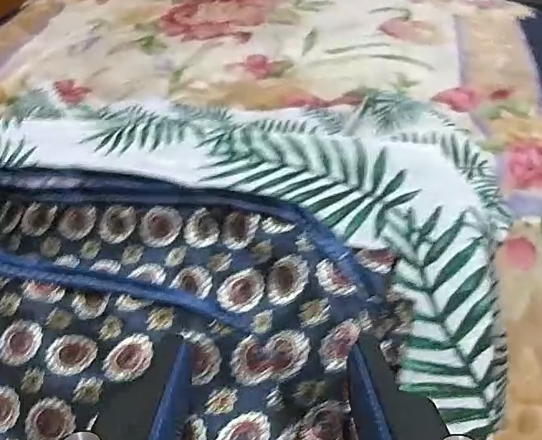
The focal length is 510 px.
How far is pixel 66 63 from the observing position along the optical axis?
3.203 ft

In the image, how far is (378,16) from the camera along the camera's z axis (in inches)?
41.10

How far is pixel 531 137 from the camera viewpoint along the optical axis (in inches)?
27.04

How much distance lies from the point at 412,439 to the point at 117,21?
122.2 centimetres

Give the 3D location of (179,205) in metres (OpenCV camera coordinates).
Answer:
(-0.032, -0.005, 0.178)

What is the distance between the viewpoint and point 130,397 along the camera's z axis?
0.090 meters

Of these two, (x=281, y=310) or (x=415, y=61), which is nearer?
(x=281, y=310)

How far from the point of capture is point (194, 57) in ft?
3.041

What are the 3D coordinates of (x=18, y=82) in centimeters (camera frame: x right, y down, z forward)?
(-51.2, -27.9, 92.0)

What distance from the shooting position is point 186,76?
860 mm

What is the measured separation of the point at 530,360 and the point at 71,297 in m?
0.425

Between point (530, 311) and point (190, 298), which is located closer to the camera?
point (190, 298)

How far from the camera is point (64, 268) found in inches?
6.49

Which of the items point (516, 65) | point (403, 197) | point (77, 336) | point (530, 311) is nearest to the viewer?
point (77, 336)

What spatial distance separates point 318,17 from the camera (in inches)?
41.37

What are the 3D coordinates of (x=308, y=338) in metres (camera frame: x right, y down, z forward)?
(0.010, 0.033, 0.141)

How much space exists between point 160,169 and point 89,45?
0.929 meters

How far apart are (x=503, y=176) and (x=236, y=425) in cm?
60.3

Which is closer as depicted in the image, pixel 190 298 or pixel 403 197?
pixel 190 298

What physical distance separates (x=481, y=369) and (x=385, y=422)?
0.093 metres

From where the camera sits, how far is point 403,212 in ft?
0.711

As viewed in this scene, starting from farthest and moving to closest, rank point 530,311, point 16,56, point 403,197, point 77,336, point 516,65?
1. point 16,56
2. point 516,65
3. point 530,311
4. point 403,197
5. point 77,336

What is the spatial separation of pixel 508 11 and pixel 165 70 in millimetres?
824
